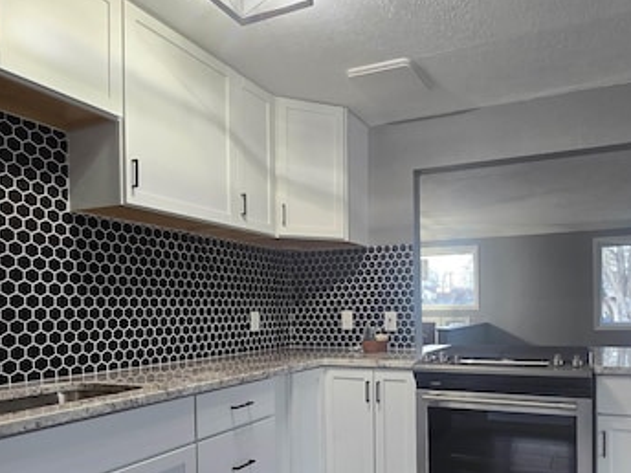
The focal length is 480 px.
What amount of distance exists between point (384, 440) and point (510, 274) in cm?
421

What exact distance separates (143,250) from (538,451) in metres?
1.96

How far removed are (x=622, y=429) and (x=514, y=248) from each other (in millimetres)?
4316

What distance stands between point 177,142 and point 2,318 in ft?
2.92

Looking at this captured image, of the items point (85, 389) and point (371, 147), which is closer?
point (85, 389)

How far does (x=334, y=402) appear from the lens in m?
2.39

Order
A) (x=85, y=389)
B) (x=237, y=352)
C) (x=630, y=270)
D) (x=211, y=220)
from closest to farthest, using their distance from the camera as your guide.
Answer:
(x=85, y=389) < (x=211, y=220) < (x=237, y=352) < (x=630, y=270)

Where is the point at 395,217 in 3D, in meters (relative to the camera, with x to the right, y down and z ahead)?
(0.51, -0.10, 2.91)

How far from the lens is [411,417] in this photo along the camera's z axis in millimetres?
2189

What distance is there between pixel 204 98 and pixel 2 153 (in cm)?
77

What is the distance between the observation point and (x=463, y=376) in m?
2.02

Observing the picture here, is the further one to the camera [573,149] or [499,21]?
[573,149]

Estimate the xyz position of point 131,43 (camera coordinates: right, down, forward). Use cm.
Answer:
(-63, -67, 198)

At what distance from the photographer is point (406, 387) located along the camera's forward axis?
2.22 metres

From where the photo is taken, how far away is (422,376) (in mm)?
2133

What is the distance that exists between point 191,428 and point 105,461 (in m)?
0.33

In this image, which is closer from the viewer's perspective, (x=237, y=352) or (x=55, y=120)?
(x=55, y=120)

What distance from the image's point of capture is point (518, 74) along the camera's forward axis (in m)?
2.32

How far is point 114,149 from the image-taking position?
193 cm

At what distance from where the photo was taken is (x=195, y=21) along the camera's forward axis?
82.8 inches

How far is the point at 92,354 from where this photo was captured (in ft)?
6.63

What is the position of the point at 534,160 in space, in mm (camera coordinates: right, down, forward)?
(1244, -416, 2598)

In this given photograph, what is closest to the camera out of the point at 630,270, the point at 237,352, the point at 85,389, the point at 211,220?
the point at 85,389
